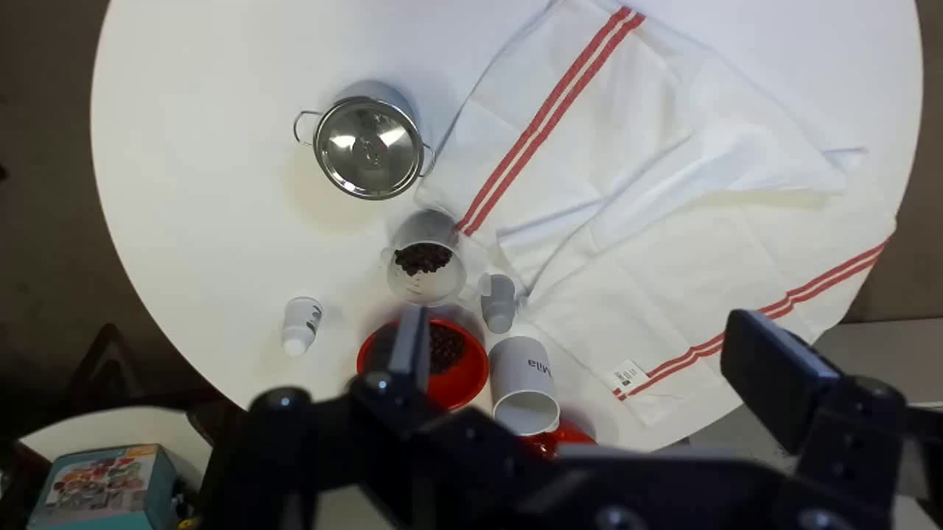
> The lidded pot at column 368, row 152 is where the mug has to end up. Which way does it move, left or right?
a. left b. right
a. left
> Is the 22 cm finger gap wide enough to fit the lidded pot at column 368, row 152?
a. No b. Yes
b. Yes
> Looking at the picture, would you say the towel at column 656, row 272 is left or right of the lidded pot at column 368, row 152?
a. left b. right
b. right
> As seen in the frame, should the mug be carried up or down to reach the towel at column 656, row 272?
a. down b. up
b. up
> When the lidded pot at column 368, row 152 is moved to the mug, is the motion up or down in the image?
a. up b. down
b. down
